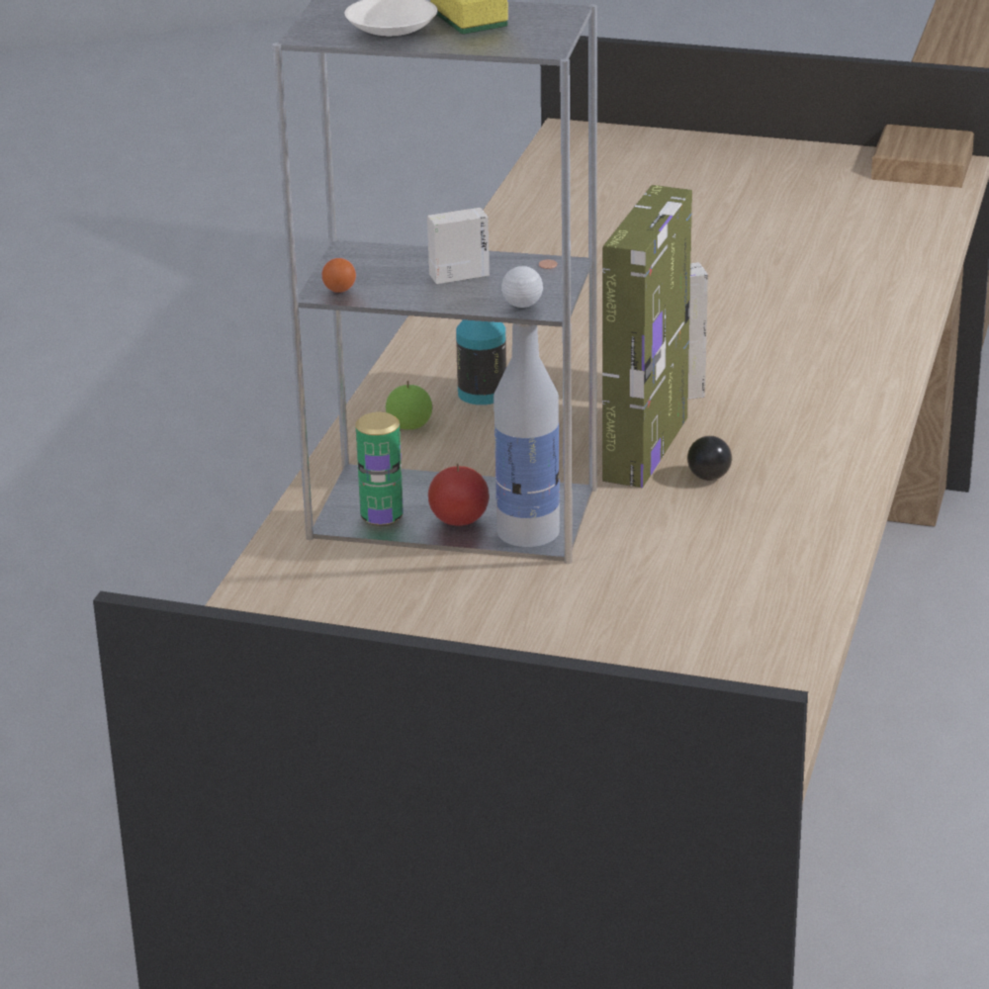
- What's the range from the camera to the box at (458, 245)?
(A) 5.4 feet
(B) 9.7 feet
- (B) 9.7 feet
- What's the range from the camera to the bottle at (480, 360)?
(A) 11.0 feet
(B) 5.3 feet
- (A) 11.0 feet
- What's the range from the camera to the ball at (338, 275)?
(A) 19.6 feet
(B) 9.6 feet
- (B) 9.6 feet
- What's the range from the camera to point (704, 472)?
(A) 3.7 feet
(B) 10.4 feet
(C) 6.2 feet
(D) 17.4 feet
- (B) 10.4 feet
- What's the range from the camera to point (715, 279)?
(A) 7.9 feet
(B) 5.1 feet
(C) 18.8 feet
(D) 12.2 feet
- (D) 12.2 feet
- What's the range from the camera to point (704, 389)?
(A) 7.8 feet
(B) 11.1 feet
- (B) 11.1 feet
